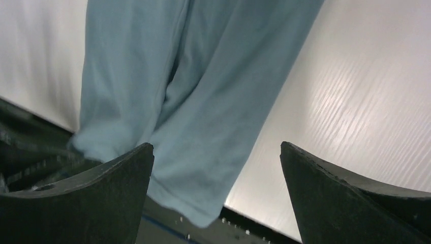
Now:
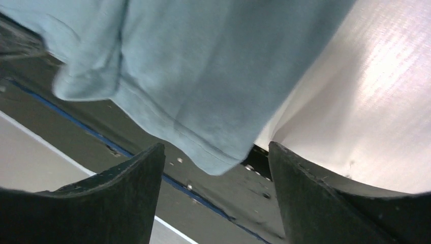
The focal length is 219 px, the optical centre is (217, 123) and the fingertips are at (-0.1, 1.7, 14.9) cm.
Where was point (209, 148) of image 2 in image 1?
[198, 210]
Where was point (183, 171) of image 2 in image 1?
[184, 226]
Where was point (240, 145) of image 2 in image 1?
[215, 208]
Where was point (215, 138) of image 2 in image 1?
[201, 205]
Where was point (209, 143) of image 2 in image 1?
[197, 208]
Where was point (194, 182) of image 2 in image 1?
[192, 234]
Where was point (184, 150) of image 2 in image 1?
[184, 213]
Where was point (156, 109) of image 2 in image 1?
[165, 190]
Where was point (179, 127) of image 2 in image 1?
[180, 200]
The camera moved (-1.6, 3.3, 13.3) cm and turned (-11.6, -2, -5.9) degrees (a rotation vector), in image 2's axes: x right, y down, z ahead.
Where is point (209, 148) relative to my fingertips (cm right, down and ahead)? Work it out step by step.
Same point in image 1: (198, 210)
Lens distortion: small, but the point shifts too little to triangulate reliably
Depth by eye ≈ 15.3 cm
Right of the camera = (x - centre x) × depth / focal length = (209 - 217) × 15.3 / 219 = -0.6 cm
Down from the camera = (y - centre y) × depth / focal length = (148 - 123) × 15.3 / 219 = 1.7 cm
Offset = (right, down, depth) - fingertips = (-0.6, 1.7, 15.3) - (-0.1, 1.7, 14.9) = (-0.5, 0.0, 0.4) cm
Between the fingers? yes
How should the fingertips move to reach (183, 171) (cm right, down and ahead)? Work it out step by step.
Same point in image 1: (184, 226)
Lens distortion: small
Corrected for the turn = (184, 226) rotated by (11.6, 2, 5.9) degrees = (186, 172)
Parallax in x = 186 - 183 = 3 px, too small to triangulate
Depth by eye ≈ 19.0 cm
Right of the camera = (x - centre x) × depth / focal length = (183 - 217) × 19.0 / 219 = -2.9 cm
Down from the camera = (y - centre y) × depth / focal length = (171 - 123) × 19.0 / 219 = 4.2 cm
Offset = (right, down, depth) - fingertips = (-2.9, 4.2, 19.0) - (-0.1, 1.7, 14.9) = (-2.8, 2.5, 4.1) cm
Between the fingers? no
